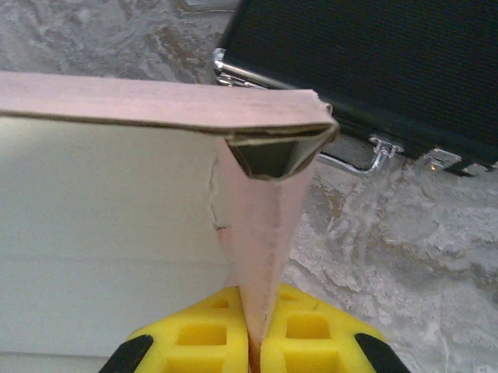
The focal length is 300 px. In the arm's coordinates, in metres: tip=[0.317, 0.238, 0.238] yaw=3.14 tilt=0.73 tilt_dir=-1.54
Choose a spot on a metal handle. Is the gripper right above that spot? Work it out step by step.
Metal handle: pixel (378, 161)
Going straight down, the gripper lands at: (260, 284)
Gap right in the picture: about 0.125 m
Gap up in the picture: about 0.119 m
Picture right, in the arm's axes = (cos(yaw), sin(yaw)) = (cos(3.14), sin(3.14)) = (-1.000, 0.002)
Picture up, in the arm's axes = (-sin(yaw), cos(yaw)) = (-0.002, -1.000)
Move = gap right * picture right + gap up * picture up = 0.125 * (-1.000, 0.002) + 0.119 * (-0.002, -1.000) = (-0.125, -0.119) m
New position = tip + move = (0.317, 0.238) + (-0.125, -0.119) = (0.192, 0.119) m
Distance to move = sqrt((-0.125)^2 + (-0.119)^2) = 0.173 m
Lined up (within 0.02 m)? 0.173 >= 0.02, so no
